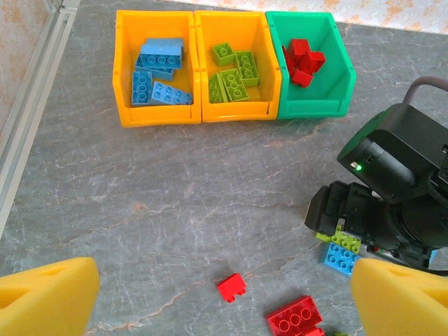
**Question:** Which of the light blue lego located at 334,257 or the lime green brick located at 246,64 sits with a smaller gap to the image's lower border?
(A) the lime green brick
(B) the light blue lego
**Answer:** B

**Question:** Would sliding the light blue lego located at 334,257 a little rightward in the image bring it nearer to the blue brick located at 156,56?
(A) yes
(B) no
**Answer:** B

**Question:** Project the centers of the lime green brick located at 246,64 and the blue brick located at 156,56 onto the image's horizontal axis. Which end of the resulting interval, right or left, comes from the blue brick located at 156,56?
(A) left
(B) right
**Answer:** A

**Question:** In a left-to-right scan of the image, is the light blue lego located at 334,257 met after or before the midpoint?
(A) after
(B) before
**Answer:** A

